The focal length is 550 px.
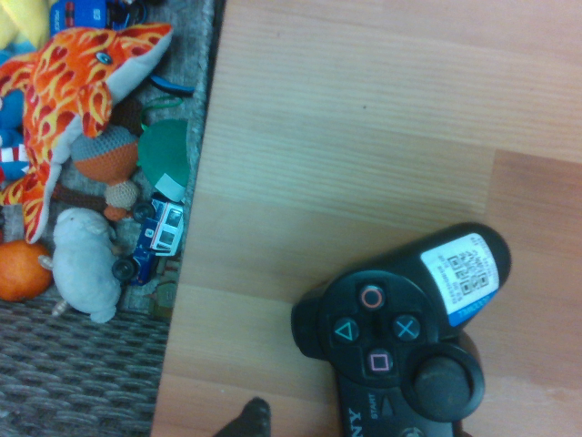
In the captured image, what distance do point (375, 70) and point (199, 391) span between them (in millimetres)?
172

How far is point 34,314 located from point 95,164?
0.20 meters

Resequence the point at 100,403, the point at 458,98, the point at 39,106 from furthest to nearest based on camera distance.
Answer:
the point at 39,106
the point at 100,403
the point at 458,98

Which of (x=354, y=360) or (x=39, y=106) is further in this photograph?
(x=39, y=106)

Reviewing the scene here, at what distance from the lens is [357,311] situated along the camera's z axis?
8.54 inches

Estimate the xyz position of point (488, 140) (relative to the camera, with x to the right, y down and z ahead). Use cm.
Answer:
(9.1, -3.3, 25.7)

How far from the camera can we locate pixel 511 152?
257mm

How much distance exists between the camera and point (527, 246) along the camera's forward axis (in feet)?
0.85

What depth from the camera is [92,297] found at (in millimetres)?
665

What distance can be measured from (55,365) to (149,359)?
0.307ft

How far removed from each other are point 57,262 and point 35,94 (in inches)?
7.80

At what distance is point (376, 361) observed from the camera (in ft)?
0.71

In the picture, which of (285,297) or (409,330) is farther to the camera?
(285,297)

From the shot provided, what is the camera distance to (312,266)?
26.0cm

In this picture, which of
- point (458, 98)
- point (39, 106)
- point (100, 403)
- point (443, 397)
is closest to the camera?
point (443, 397)

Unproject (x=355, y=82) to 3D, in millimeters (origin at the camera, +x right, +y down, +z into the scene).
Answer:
(29, -61, 258)

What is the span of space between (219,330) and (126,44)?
1.570 feet

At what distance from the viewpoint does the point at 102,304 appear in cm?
67.7

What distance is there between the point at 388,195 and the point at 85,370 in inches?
16.45

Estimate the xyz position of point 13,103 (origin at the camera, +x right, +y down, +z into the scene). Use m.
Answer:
(-0.337, -0.132, 0.673)

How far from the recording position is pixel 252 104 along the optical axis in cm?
25.8

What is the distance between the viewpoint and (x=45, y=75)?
0.64 metres
